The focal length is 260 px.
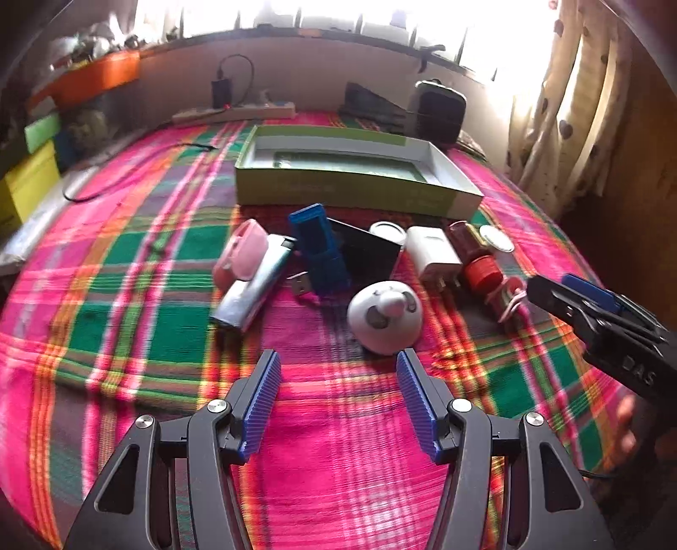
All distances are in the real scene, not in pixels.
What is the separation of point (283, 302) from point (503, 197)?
38.2 cm

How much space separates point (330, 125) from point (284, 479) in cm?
52.0

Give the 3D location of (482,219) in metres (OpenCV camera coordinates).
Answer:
(0.168, -0.080, 0.265)

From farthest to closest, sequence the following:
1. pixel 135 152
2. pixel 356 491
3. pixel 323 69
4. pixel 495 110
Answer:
pixel 495 110 > pixel 323 69 > pixel 135 152 > pixel 356 491

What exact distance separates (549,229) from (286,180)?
1.306 ft

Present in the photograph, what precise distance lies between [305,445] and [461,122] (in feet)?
1.823

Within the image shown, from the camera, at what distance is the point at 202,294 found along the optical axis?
0.145 metres

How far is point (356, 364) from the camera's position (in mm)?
132

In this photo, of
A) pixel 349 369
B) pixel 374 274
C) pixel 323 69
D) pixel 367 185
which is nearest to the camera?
pixel 349 369

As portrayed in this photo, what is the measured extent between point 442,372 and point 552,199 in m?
0.710

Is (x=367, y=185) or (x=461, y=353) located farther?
(x=367, y=185)

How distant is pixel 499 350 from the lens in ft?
0.487

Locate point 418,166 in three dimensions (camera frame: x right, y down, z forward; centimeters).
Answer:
(11.3, -17.0, 32.6)

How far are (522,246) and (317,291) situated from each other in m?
0.252

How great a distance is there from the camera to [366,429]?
110 millimetres

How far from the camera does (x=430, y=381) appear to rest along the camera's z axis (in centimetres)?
8.8

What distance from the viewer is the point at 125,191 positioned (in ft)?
0.698

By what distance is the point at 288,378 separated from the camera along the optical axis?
0.122m

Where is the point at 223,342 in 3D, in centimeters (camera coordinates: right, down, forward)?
(-6.1, 2.9, 12.8)

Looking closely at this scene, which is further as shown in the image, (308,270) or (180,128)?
(180,128)

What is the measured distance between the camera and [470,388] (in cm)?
12.9

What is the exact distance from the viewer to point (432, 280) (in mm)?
181

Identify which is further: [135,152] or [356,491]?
[135,152]
